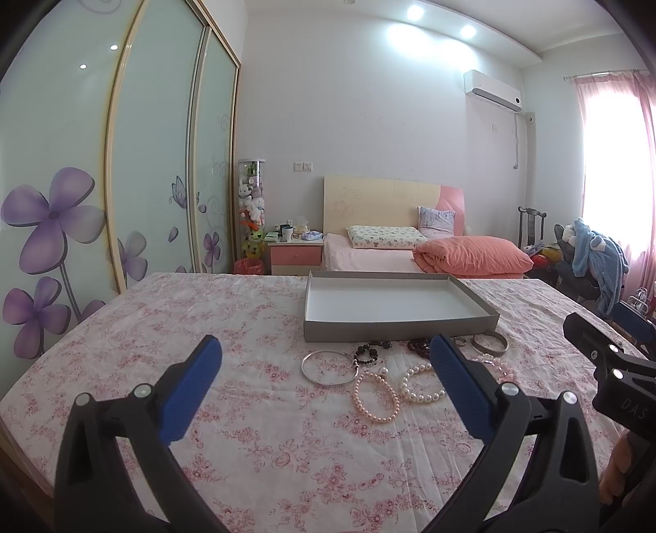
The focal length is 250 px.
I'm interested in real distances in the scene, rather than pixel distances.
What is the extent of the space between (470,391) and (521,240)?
301.0cm

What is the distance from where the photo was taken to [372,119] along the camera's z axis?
2.124 m

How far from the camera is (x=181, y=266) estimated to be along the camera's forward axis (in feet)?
4.512

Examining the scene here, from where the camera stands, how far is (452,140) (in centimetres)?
221.1

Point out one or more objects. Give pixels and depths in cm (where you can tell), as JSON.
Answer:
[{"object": "empty grey tray", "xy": [393, 326], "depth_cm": 34.0}, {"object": "thin silver bangle", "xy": [329, 367]}, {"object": "wide silver bangle", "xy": [490, 342]}, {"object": "black bead string", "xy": [369, 351]}, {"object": "white pearl bracelet", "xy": [422, 386]}, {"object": "pink pearl bracelet", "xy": [375, 399]}]

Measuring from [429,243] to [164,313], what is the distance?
1511 mm

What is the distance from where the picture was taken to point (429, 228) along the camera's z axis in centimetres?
226.4

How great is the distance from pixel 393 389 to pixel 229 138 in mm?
2422

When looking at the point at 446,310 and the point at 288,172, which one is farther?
the point at 288,172

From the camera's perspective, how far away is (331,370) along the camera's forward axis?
292 mm

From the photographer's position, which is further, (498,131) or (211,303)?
(498,131)

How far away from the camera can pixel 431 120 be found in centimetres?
213.7

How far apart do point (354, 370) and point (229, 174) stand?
7.551 ft

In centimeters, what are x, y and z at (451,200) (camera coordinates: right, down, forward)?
(128.6, -69.8, 232.8)

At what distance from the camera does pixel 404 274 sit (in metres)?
0.540

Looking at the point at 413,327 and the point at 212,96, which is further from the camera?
the point at 212,96

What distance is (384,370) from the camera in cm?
27.8

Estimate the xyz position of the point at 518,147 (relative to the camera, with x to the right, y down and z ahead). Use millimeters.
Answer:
(2417, -1522, 2231)
